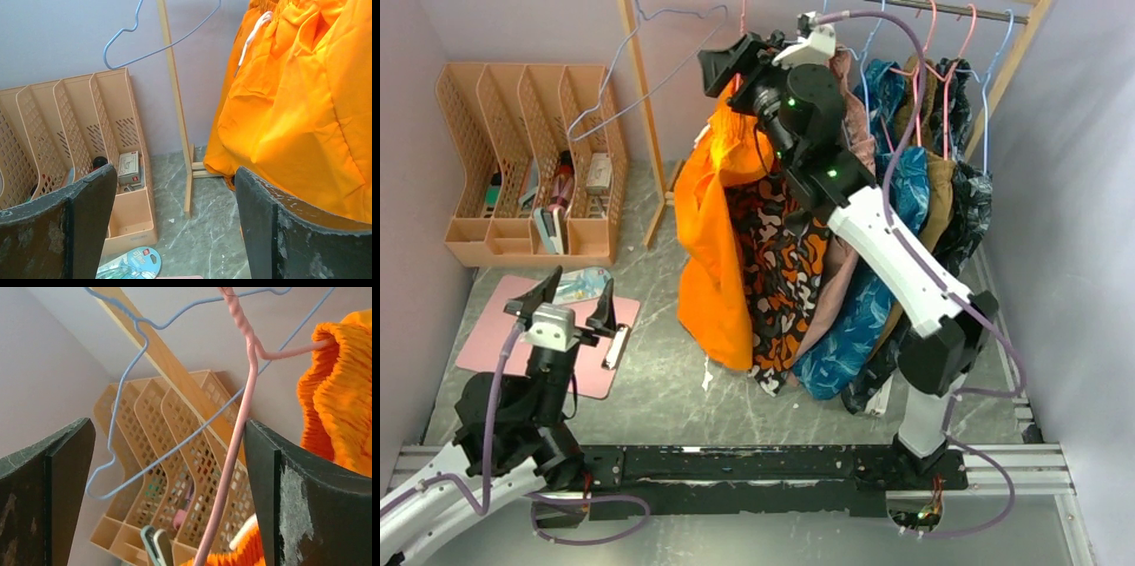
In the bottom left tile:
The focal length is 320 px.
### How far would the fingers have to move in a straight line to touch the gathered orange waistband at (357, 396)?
13.9 cm.

